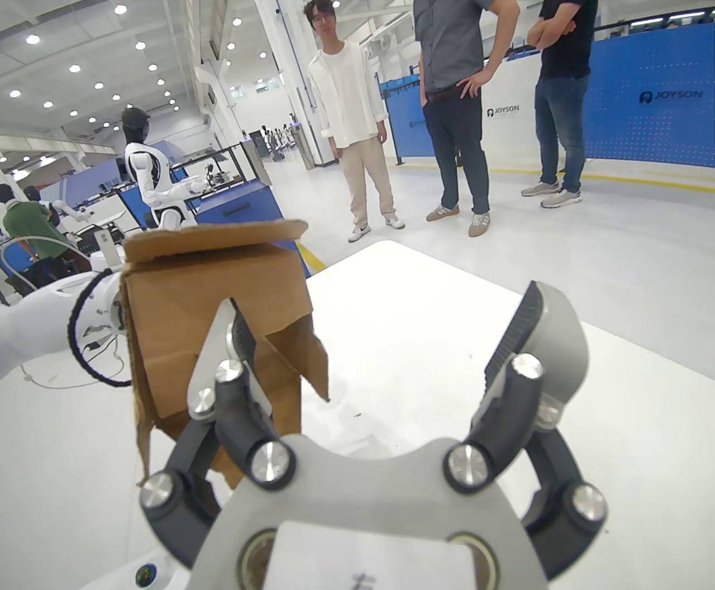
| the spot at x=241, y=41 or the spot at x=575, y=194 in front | The spot at x=575, y=194 |
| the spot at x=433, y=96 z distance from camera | 1.78 m |
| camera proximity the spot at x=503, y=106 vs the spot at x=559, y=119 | The spot at x=559, y=119 |
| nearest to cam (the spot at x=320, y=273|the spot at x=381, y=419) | The spot at x=381, y=419 |
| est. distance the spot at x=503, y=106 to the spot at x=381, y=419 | 3.55 m |
